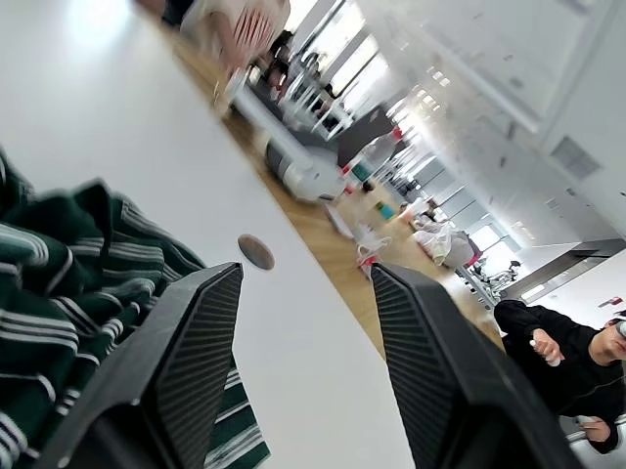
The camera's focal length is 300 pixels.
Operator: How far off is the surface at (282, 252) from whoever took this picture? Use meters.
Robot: About 0.367 metres from the camera.
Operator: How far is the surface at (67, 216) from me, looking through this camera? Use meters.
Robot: The depth is 0.169 metres.
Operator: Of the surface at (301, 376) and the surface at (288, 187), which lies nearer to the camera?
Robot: the surface at (301, 376)
